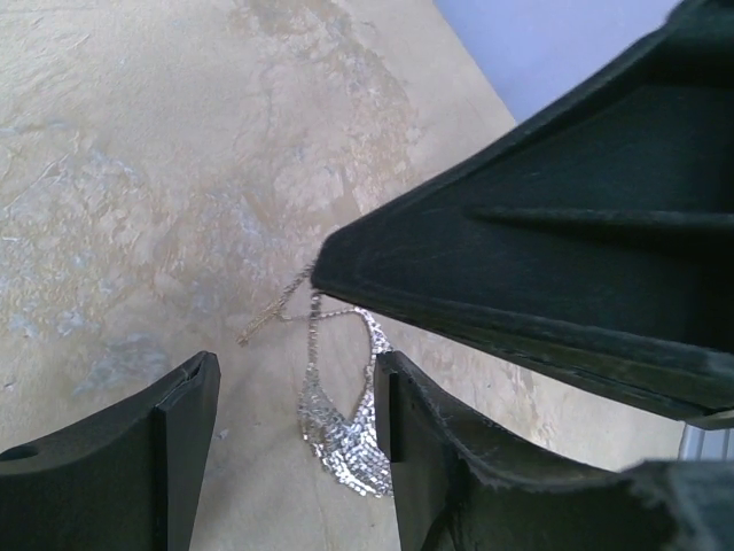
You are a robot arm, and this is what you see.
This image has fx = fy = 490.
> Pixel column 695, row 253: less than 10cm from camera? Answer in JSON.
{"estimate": true}
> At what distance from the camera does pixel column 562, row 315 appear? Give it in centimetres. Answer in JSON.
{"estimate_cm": 8.6}
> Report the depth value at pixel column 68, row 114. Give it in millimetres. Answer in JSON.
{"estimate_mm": 182}
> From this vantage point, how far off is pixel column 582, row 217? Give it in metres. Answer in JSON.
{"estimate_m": 0.088}
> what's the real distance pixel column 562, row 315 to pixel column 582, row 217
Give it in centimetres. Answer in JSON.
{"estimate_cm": 1.7}
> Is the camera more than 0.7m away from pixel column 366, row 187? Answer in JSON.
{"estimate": false}
